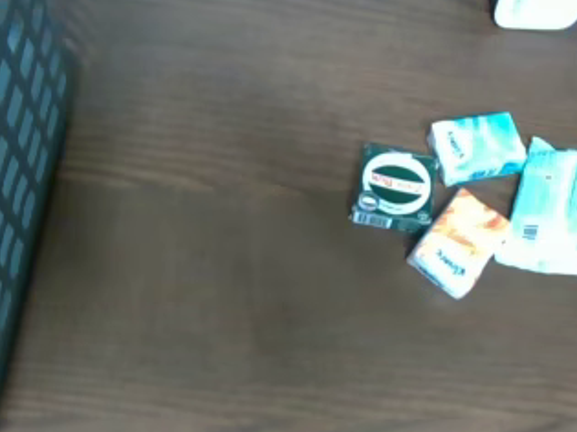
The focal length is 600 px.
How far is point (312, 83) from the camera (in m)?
0.53
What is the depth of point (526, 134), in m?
0.54
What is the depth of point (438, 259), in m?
0.46
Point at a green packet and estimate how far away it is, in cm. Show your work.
Pixel: (392, 200)
Opposite edges: (389, 228), (404, 151)
Span in pixels = sqrt((404 - 389)**2 + (228 - 151)**2) = 78 px
Real span ~ 6.6 cm
Depth = focal length * real span / span in pixels = 600 * 6.6 / 78 = 50.8 cm
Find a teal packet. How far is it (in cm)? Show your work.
Pixel: (479, 149)
Opposite edges: (437, 155), (521, 139)
Span in pixels = sqrt((521 - 437)**2 + (155 - 139)**2) = 86 px
Real span ~ 7.5 cm
Depth = focal length * real span / span in pixels = 600 * 7.5 / 86 = 52.3 cm
